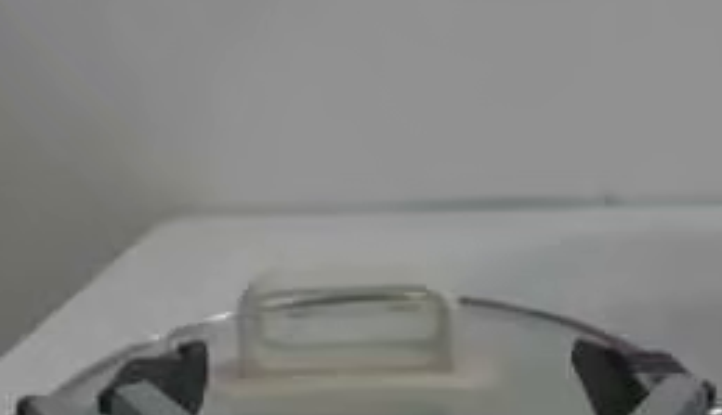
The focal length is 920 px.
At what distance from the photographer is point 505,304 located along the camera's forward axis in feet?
1.66

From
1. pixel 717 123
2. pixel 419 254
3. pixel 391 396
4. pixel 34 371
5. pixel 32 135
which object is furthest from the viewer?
pixel 32 135

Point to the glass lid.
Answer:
(338,332)

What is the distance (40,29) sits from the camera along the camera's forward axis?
70.5cm

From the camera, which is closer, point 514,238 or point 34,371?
point 34,371

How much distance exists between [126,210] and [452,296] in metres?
0.32

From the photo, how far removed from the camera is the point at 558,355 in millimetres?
443

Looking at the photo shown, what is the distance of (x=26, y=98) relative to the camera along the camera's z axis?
2.371 feet

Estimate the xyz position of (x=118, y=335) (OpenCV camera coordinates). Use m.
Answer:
(-0.134, 0.070, 0.508)

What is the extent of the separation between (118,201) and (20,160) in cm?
8.7

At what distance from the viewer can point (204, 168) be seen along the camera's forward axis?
0.72 metres

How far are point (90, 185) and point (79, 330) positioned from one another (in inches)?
9.53

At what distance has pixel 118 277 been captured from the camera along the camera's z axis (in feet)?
2.00

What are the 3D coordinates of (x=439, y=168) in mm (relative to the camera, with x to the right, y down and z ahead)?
(59, -30, 705)

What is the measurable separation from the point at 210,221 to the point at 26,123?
0.17 meters

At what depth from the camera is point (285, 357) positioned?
15.28 inches

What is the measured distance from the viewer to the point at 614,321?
0.48 m

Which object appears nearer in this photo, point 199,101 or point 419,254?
point 419,254
